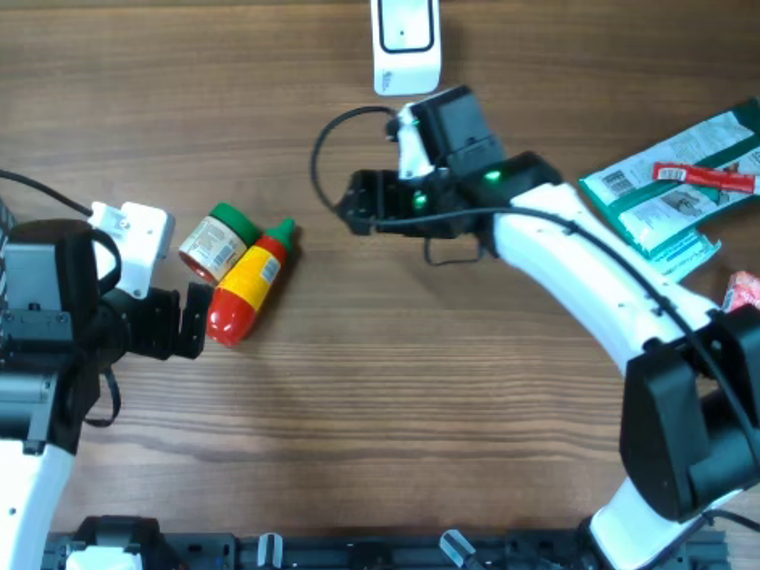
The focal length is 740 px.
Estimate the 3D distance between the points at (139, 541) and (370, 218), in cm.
38.6
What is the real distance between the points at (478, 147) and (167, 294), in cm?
29.9
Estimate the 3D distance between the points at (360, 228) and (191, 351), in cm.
21.9
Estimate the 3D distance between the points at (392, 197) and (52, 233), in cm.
34.8
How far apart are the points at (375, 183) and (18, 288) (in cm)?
37.1
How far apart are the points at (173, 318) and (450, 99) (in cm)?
30.5
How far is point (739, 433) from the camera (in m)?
0.464
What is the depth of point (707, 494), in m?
0.461
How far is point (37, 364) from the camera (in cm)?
48.4
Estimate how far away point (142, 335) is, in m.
0.641
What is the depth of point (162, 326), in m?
0.640
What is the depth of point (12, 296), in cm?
51.2
